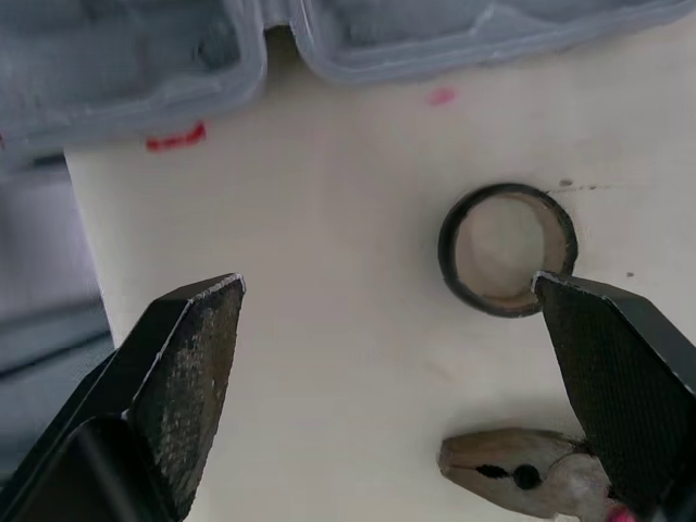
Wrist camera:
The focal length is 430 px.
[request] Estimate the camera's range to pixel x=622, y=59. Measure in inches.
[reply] Around 5.0 inches.
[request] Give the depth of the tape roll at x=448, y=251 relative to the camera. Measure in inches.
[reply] The tape roll at x=448, y=251 sits about 5.3 inches away.
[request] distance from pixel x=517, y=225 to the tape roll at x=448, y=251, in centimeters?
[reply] approx 2.3 centimeters
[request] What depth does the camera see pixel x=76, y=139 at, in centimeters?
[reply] It's about 11.0 centimeters away.
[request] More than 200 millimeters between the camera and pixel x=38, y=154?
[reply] No.
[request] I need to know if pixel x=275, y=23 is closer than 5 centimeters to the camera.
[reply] No.
